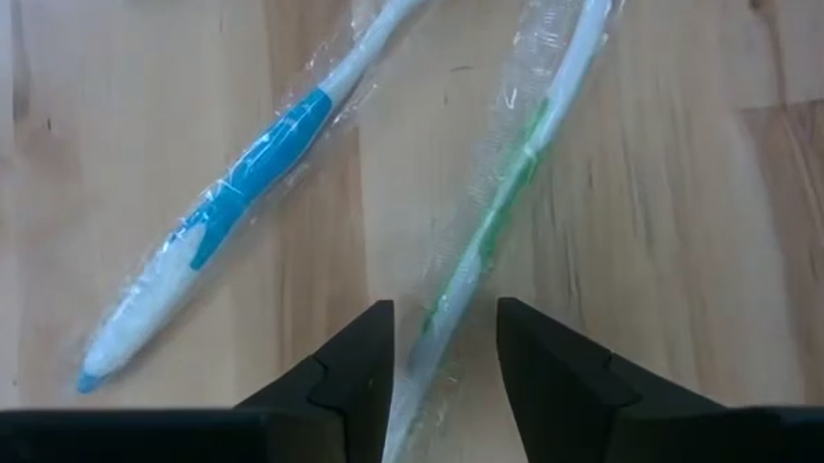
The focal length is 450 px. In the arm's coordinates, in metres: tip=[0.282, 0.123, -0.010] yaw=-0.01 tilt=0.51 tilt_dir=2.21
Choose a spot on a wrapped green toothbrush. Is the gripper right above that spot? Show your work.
Wrapped green toothbrush: at (497, 221)
Where the gripper would land: (454, 314)
Offset right in the picture ≈ 0.011 m
Offset up in the picture ≈ 0.023 m
Picture right, in the arm's axes = (cos(yaw), sin(yaw)) = (cos(-0.01), sin(-0.01)) = (1.000, -0.010)
Picture up, in the arm's axes = (-sin(yaw), cos(yaw)) = (0.010, 1.000)
Move = offset right * picture right + offset up * picture up = 0.011 * (1.000, -0.010) + 0.023 * (0.010, 1.000) = (0.011, 0.023) m
Target = tip + move = (0.282, 0.123) + (0.011, 0.023) = (0.293, 0.146) m
Length of the move = sqrt(0.011^2 + 0.023^2) = 0.025 m
Lined up (within 0.02 m)? 0.025 >= 0.02, so no
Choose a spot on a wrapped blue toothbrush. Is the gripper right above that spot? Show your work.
Wrapped blue toothbrush: at (250, 173)
Where the gripper would land: (454, 314)
Offset right in the picture ≈ -0.053 m
Offset up in the picture ≈ 0.037 m
Picture right, in the arm's axes = (cos(yaw), sin(yaw)) = (cos(-0.01), sin(-0.01)) = (1.000, -0.010)
Picture up, in the arm's axes = (-sin(yaw), cos(yaw)) = (0.010, 1.000)
Move = offset right * picture right + offset up * picture up = -0.053 * (1.000, -0.010) + 0.037 * (0.010, 1.000) = (-0.053, 0.038) m
Target = tip + move = (0.282, 0.123) + (-0.053, 0.038) = (0.229, 0.161) m
Length of the move = sqrt((-0.053)^2 + 0.038^2) = 0.065 m
Lined up (within 0.02 m)? 0.065 >= 0.02, so no
